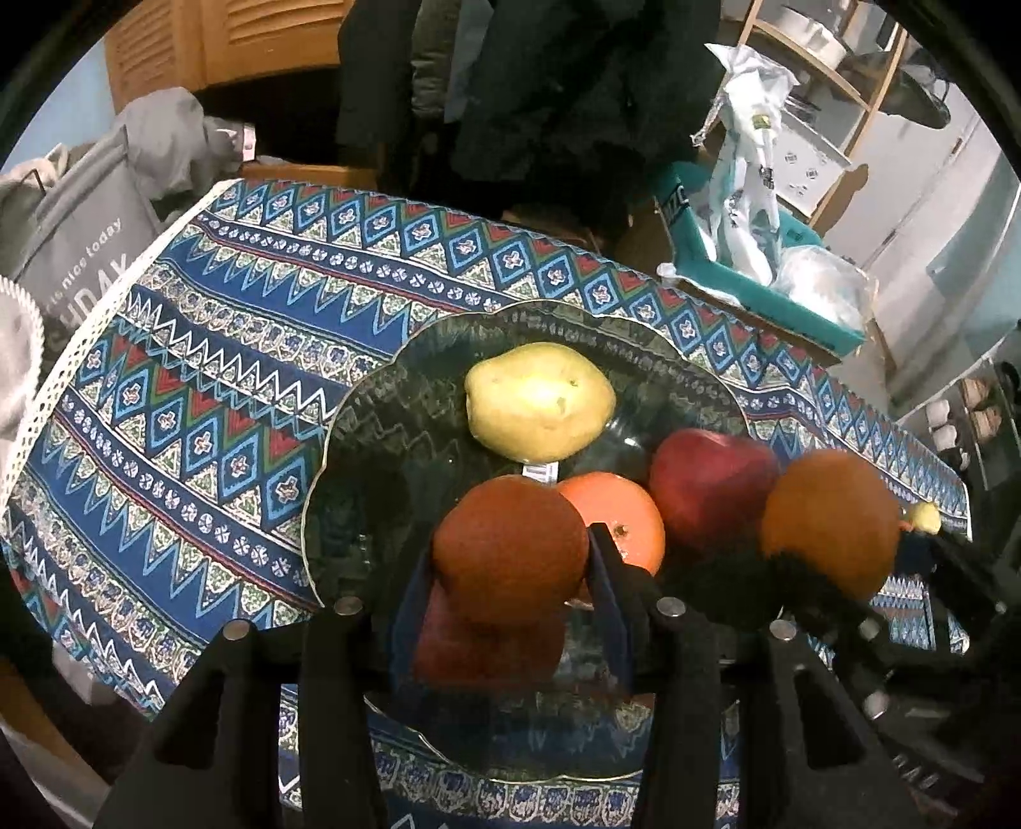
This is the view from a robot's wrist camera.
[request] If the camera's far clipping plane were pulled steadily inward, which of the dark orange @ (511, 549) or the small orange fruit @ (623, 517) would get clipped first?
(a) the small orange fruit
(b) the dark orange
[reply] a
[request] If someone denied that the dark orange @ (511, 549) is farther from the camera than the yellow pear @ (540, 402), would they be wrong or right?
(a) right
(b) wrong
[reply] a
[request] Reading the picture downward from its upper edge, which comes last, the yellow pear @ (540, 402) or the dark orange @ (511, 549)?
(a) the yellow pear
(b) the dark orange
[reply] b
